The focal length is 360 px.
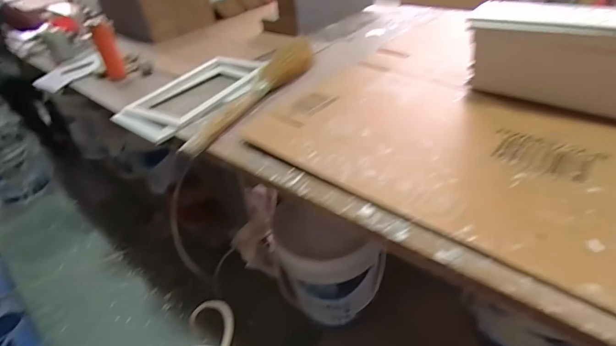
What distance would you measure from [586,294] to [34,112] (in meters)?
2.458

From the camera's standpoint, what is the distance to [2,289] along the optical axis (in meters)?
1.414

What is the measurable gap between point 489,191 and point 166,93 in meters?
0.935

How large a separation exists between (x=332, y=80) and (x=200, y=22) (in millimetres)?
1012

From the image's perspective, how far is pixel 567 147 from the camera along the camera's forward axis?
69.9 cm

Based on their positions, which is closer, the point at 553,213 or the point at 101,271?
the point at 553,213

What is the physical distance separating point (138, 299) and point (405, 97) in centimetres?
128.8

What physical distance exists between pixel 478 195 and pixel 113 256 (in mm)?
1559

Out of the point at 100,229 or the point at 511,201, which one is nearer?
the point at 511,201

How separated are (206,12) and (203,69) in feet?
2.133

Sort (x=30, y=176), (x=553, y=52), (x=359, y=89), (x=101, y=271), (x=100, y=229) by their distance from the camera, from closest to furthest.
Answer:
(x=553, y=52) < (x=359, y=89) < (x=101, y=271) < (x=100, y=229) < (x=30, y=176)

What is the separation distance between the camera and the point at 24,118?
193.4 centimetres

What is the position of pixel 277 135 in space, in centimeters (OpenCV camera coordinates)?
(-7.3, -8.9, 84.5)

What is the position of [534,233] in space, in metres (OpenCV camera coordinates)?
(0.347, 0.093, 0.550)

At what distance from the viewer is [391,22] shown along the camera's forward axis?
1419 millimetres

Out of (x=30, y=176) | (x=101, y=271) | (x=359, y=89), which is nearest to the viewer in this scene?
(x=359, y=89)

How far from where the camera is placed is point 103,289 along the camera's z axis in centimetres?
154.3

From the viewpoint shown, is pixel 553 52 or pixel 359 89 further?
pixel 359 89

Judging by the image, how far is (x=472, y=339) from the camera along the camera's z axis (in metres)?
1.014

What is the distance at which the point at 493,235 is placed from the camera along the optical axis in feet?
1.828

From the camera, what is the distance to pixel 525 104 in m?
0.853

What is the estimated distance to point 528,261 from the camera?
0.514 meters

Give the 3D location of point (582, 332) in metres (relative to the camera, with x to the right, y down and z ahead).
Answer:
(0.339, 0.197, 0.444)
